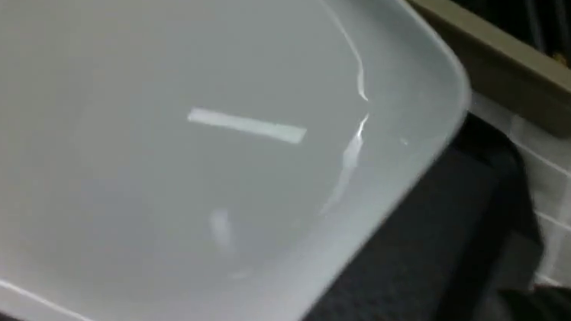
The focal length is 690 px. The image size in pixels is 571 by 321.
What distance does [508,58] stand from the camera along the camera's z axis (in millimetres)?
401

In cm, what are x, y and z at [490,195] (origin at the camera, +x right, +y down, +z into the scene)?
(13.4, 2.3, 45.5)

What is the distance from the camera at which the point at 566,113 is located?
44.7 centimetres

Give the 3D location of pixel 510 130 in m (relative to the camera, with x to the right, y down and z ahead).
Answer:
(0.157, -0.021, 0.486)

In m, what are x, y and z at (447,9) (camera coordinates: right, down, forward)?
(0.094, -0.088, 0.403)

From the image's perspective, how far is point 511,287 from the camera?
1.376ft

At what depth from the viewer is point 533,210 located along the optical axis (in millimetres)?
444

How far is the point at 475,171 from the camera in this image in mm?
465

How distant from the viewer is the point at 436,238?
0.444 meters

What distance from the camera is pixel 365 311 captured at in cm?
42.0

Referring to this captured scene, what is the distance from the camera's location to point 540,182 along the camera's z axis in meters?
0.476

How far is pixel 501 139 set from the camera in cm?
46.6

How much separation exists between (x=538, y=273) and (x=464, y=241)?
55mm
